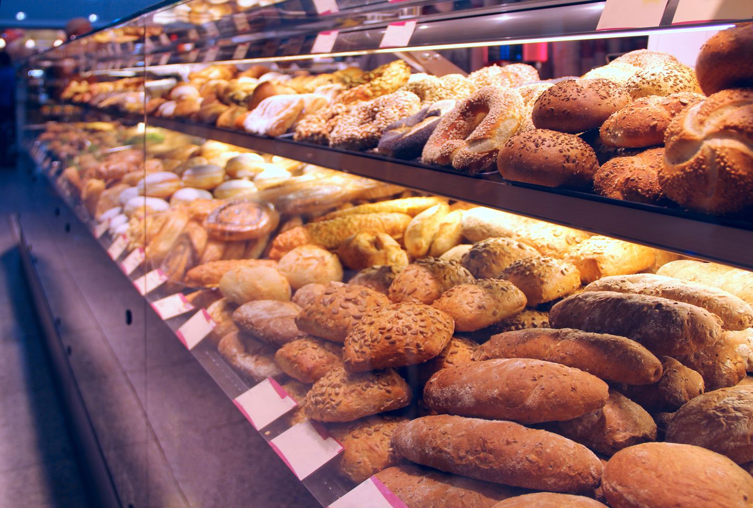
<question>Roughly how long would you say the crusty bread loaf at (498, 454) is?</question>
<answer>approx. 17.8 centimetres</answer>
